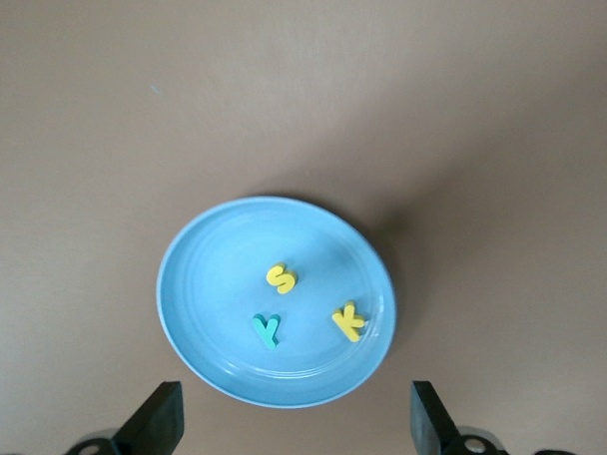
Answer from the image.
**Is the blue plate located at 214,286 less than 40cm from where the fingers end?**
yes

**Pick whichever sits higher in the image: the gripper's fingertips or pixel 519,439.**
the gripper's fingertips

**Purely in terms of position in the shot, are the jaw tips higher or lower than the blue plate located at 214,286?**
lower

